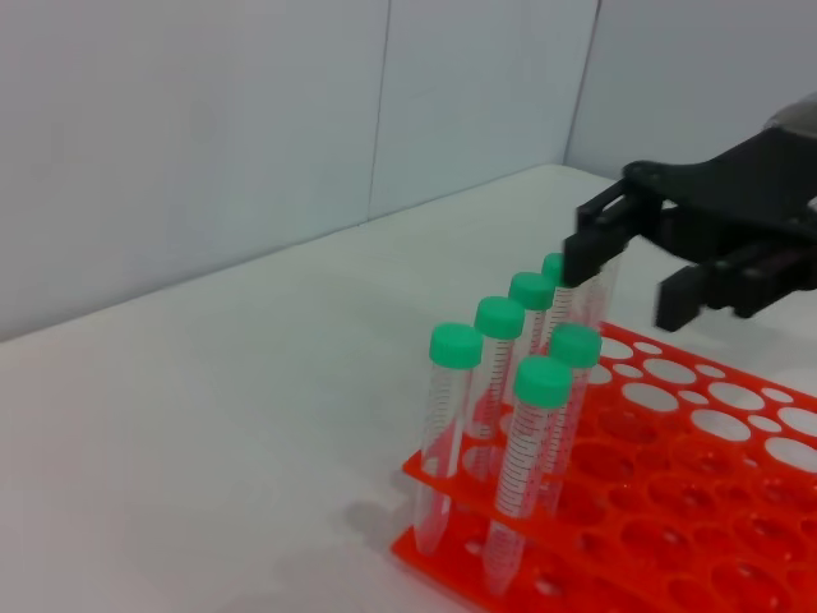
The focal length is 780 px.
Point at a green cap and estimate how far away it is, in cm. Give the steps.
Position in the image: (543, 377)
Edge pixels: (517, 377), (570, 387)
Span in pixels = √((570 - 517)² + (387 - 377)²) = 54 px
Physical span ≈ 2.0 cm
Depth = focal length · physical span / span in pixels = 780 · 2.0 / 54 = 28.9 cm
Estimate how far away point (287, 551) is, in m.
0.355
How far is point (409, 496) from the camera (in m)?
0.399
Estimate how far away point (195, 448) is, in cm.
41.1
